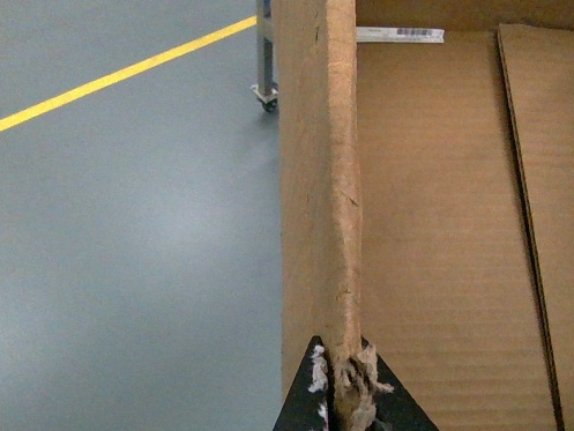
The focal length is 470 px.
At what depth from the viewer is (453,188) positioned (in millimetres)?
289

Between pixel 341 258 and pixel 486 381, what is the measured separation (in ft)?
0.68

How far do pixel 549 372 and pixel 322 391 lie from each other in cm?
23.2

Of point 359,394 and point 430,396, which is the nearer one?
point 359,394

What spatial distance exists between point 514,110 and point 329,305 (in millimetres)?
272

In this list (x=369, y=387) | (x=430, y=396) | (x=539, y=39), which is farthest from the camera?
(x=539, y=39)

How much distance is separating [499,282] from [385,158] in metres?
0.10

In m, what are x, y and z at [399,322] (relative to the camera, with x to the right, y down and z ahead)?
(0.062, 0.060, 0.255)

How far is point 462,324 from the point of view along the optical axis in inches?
10.09

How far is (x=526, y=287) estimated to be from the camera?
0.27m

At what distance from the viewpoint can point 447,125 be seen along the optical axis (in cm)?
30.4

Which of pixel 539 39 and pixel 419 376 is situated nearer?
pixel 419 376

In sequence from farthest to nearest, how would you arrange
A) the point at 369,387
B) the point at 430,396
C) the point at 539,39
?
1. the point at 539,39
2. the point at 430,396
3. the point at 369,387

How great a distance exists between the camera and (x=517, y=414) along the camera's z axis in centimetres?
24.0

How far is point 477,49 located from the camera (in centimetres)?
32.5

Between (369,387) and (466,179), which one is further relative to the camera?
(466,179)

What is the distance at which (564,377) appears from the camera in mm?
245

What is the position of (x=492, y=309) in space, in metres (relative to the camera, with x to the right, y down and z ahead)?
(0.118, 0.054, 0.261)

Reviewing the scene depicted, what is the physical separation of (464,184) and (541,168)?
0.162 ft

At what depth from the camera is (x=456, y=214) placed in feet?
0.93

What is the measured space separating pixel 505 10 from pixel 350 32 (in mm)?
279

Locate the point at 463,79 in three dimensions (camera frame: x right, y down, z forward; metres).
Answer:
(0.119, -0.092, 0.317)

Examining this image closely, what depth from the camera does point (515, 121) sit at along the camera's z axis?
300 mm
